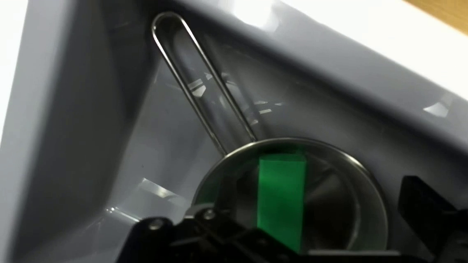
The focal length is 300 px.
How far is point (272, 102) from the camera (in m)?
0.184
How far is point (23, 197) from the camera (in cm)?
13.7
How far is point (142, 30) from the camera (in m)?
0.157
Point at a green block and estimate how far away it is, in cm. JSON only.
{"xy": [281, 193], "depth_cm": 18.0}
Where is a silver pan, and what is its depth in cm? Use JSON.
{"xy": [372, 205], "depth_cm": 18.2}
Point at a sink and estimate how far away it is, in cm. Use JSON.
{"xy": [82, 135], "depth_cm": 15.5}
